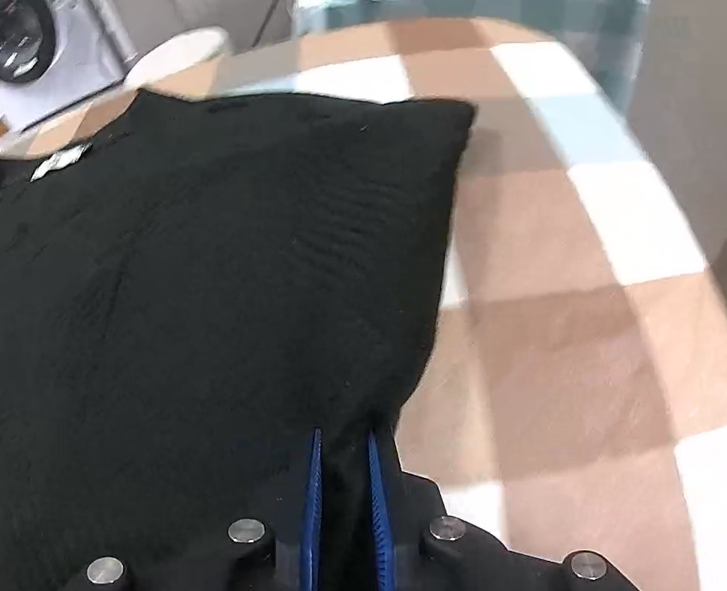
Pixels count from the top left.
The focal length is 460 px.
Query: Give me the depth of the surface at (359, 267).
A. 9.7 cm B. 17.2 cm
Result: B
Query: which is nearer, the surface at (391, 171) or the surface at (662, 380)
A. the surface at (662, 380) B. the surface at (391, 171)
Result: A
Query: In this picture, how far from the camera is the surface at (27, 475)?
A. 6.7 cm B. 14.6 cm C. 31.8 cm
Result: B
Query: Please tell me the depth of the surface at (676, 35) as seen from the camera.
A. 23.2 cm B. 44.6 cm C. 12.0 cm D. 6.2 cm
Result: B
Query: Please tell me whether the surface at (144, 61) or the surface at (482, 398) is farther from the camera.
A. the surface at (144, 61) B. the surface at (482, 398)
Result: A
